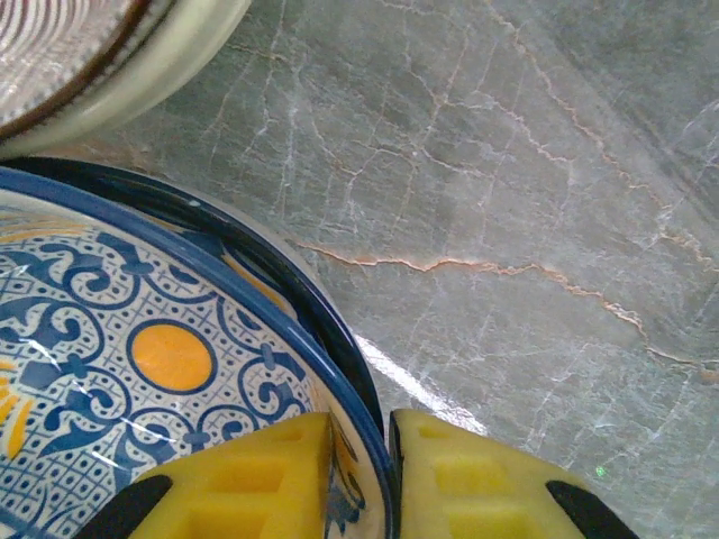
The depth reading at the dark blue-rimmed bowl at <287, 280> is 3.0 inches.
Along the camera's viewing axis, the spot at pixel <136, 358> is 4.7 inches out.
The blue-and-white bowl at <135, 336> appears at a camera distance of 4.6 inches.
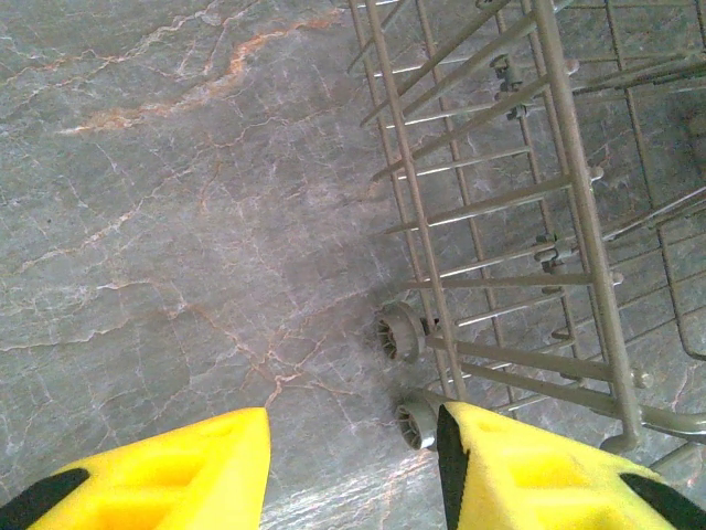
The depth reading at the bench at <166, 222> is 8.9 inches.
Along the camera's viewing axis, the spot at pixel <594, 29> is 14.1 inches out.
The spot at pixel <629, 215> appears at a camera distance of 14.1 inches.
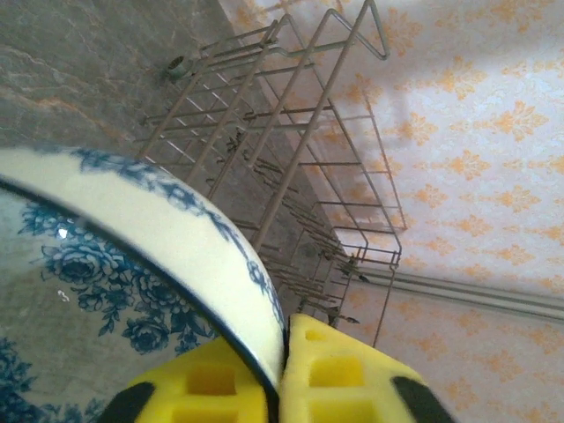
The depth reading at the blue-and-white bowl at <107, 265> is 4.9 inches.
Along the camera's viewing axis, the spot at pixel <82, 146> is 13.5 inches out.
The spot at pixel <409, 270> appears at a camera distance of 31.3 inches.
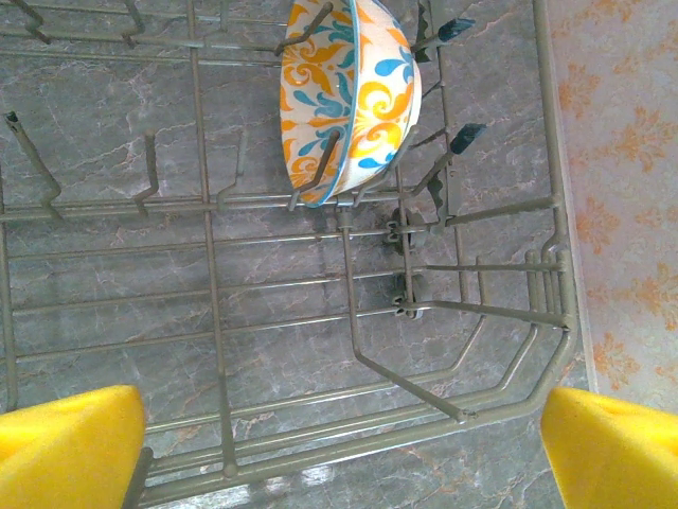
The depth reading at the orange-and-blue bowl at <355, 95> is 6.8 inches.
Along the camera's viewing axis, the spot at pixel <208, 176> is 11.4 inches out.
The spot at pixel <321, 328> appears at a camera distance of 12.1 inches.
